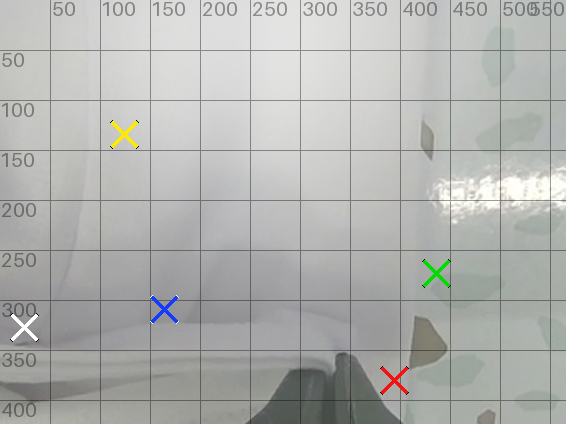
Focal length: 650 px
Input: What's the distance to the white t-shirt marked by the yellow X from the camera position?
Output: 13.4 cm
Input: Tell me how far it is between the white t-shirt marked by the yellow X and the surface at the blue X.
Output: 4.0 cm
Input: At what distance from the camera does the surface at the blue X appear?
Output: 14.9 cm
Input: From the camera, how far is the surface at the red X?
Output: 16.4 cm
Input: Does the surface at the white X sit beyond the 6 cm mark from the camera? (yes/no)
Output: Yes
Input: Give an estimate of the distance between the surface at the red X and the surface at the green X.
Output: 3.1 cm
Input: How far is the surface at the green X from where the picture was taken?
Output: 15.5 cm
